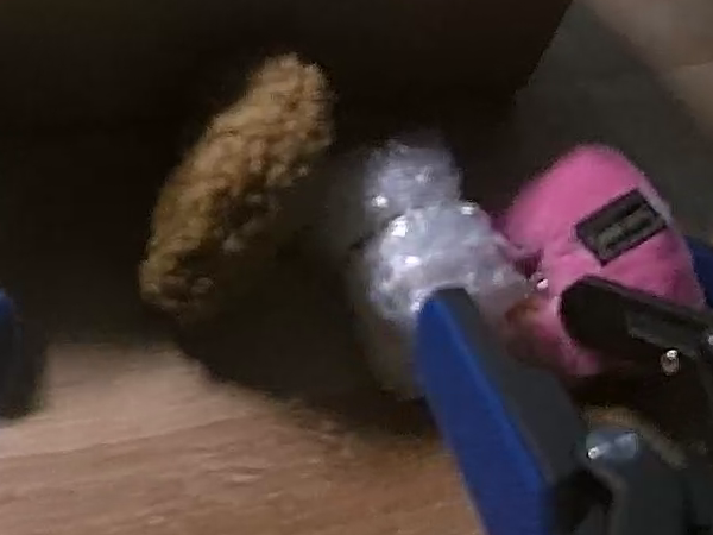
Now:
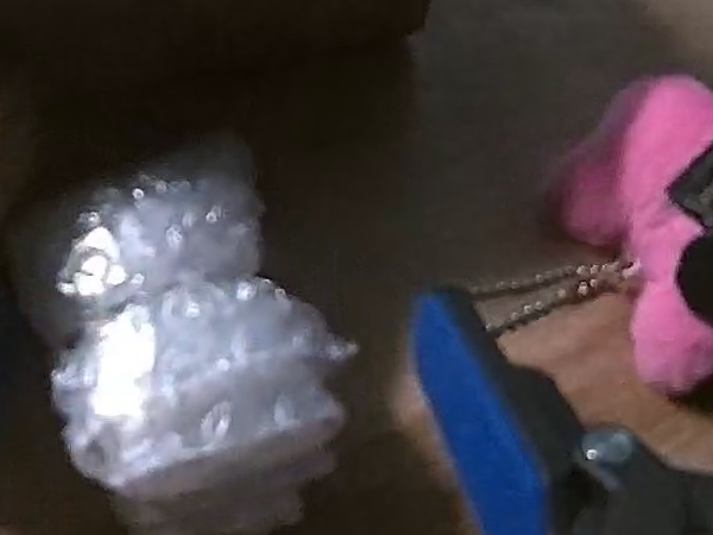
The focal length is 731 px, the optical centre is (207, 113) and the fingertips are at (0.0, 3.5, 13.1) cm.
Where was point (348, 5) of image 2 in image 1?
[486, 62]
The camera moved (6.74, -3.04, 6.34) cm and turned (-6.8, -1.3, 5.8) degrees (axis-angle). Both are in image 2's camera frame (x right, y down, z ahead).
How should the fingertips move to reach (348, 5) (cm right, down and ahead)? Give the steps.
In image 1: (486, 62)
Lens distortion: too large to triangulate
Estimated depth ≈ 17.1 cm
Right of the camera = (x - centre x) × depth / focal length = (348 - 207) × 17.1 / 731 = 3.3 cm
Down from the camera = (y - centre y) × depth / focal length = (5 - 113) × 17.1 / 731 = -2.5 cm
From the fingertips = (right, down, depth) - fingertips = (3.3, -2.5, 17.1) - (0.0, 3.5, 13.1) = (3.3, -6.0, 4.0) cm
Between the fingers? no
